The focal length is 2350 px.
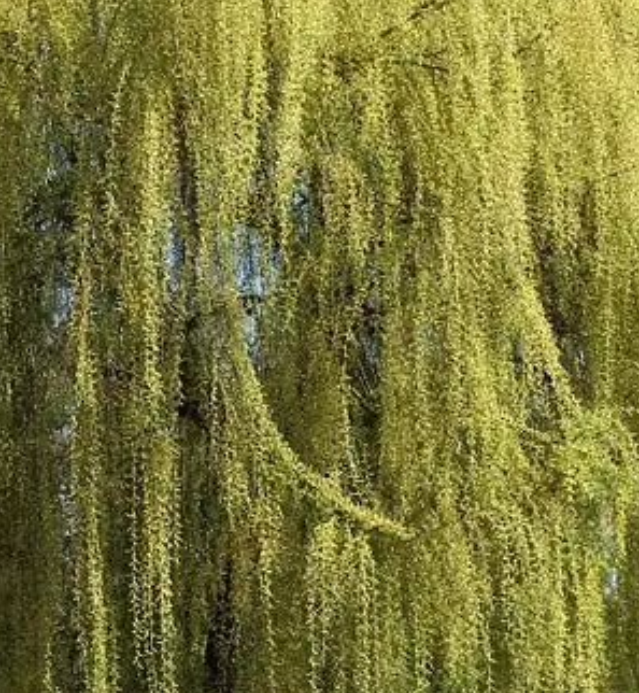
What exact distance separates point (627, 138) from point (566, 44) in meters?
0.59

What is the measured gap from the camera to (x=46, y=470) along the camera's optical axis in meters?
11.5

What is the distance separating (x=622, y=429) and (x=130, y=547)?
8.56 ft

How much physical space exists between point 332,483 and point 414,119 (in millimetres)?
1887

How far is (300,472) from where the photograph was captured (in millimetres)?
11155

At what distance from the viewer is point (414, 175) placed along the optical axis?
1184cm

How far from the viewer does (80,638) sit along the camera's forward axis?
11307 millimetres

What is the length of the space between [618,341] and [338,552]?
7.25 ft

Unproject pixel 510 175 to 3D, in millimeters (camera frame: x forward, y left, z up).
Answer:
(11761, -958, 856)

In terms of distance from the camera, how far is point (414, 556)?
37.8 ft

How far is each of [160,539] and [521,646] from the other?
1.85m

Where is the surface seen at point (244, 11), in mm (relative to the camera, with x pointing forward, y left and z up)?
(11434, 367, 1631)

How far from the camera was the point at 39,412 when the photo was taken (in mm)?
11638

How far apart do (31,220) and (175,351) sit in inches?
43.5

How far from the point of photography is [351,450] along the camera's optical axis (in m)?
11.7

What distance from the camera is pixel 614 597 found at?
42.0 feet

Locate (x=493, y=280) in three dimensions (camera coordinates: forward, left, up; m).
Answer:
(11.75, -0.87, 0.33)

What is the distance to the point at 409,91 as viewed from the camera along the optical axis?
38.7 ft
